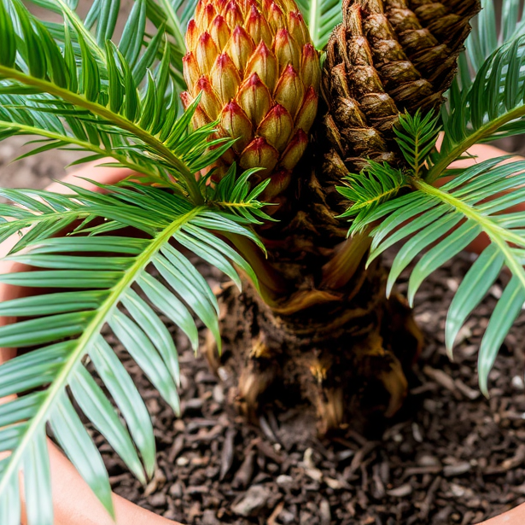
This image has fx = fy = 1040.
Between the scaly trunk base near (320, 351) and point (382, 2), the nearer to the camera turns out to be point (382, 2).
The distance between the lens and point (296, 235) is 0.545 m.
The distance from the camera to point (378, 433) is 0.676 m.
